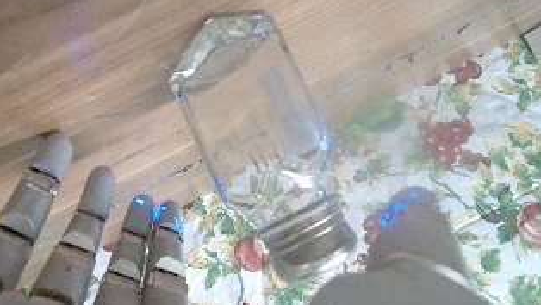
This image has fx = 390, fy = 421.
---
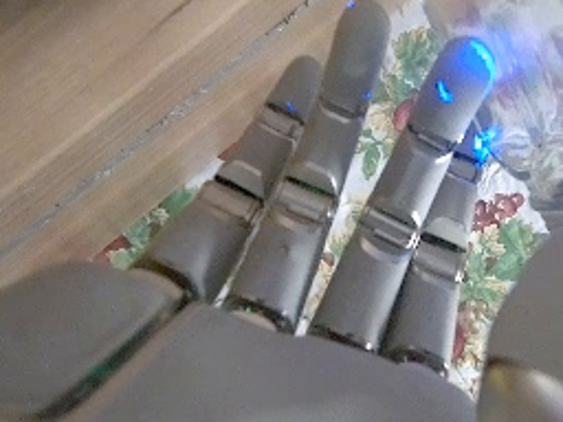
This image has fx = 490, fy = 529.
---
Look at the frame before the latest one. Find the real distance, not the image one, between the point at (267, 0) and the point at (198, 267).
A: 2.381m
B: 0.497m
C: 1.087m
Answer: B: 0.497m
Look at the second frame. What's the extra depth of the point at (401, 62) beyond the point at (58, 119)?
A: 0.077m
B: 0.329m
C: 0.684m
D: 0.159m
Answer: B: 0.329m
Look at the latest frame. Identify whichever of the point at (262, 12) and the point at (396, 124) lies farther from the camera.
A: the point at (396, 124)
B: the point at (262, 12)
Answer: A: the point at (396, 124)
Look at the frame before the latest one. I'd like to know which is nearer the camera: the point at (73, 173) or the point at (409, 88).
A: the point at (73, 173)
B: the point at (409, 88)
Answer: A: the point at (73, 173)
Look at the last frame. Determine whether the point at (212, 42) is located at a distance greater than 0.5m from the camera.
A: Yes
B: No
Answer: B: No
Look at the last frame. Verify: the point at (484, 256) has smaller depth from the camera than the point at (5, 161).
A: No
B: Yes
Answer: A: No
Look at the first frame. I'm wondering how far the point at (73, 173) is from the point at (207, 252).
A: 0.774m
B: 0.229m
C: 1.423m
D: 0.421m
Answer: D: 0.421m
